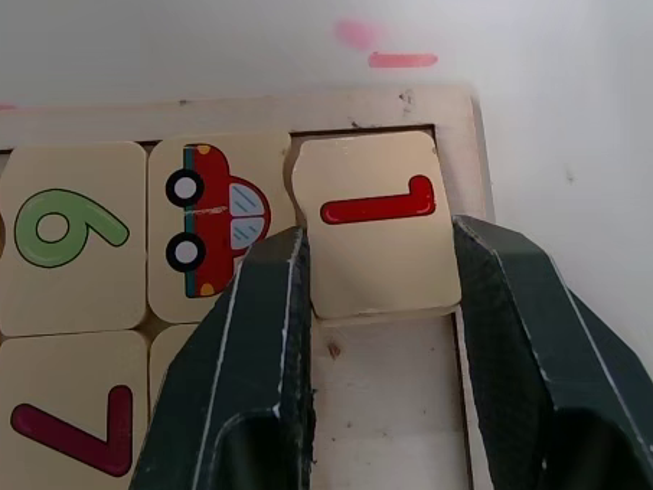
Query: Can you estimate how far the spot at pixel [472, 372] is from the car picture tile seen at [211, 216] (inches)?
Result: 2.1 inches
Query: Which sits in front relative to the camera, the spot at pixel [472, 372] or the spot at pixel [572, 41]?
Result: the spot at pixel [472, 372]
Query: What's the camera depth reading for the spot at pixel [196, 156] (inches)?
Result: 4.3 inches
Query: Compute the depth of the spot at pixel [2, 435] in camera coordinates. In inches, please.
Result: 4.0 inches
